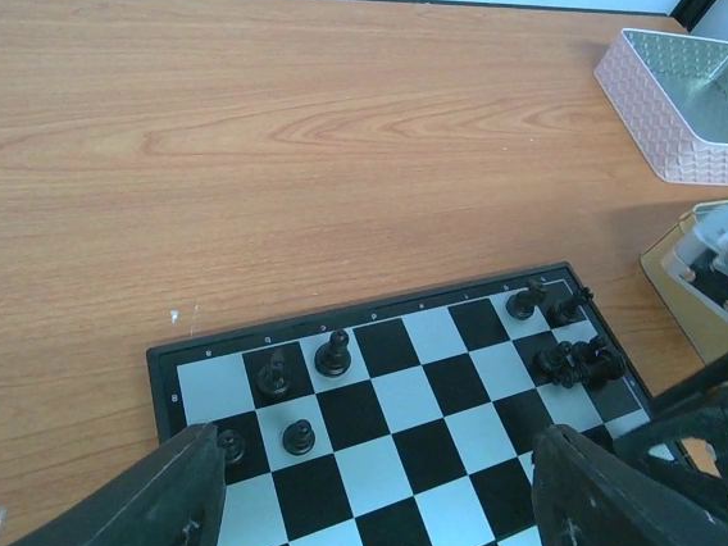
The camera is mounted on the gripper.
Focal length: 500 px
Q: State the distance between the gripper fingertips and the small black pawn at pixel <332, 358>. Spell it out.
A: seven inches
